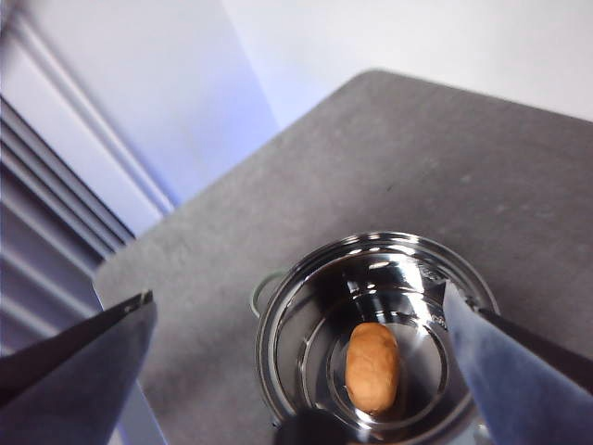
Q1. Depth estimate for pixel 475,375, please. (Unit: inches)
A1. ~4.5 in

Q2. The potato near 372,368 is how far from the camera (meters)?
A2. ~0.407 m

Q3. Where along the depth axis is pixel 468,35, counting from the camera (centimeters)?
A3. ~75.0 cm

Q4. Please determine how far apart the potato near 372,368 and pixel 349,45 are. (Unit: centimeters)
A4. ~83.8 cm

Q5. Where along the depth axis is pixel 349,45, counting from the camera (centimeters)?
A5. ~102.0 cm

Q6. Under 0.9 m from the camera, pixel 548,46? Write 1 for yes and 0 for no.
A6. 1

